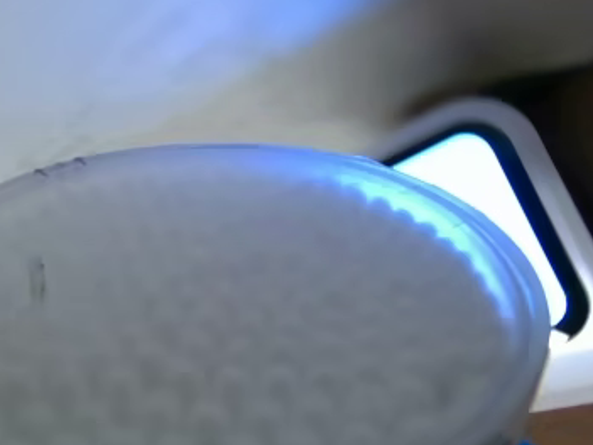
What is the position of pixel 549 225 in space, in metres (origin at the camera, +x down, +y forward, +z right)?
(0.002, 0.210, 0.087)

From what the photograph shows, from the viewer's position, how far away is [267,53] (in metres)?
0.232

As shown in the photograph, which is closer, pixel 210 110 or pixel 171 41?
pixel 171 41

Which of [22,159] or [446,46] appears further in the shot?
[22,159]

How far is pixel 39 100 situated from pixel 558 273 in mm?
220

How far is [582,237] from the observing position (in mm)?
213

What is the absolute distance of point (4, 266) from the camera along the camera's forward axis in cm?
10.6

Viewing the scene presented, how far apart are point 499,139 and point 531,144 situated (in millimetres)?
11

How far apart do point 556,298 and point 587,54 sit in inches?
4.98

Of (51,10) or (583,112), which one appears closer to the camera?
(51,10)

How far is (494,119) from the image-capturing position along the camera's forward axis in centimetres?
21.8

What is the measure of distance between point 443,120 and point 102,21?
0.136 metres

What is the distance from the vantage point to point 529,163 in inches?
8.38

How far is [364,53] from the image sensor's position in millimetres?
244

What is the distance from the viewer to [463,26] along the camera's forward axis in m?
0.240

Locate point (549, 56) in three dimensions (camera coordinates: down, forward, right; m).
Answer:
(-0.074, 0.272, 0.112)

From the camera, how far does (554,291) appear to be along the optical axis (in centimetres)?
21.1

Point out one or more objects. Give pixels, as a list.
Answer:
- round clear tub (205, 329)
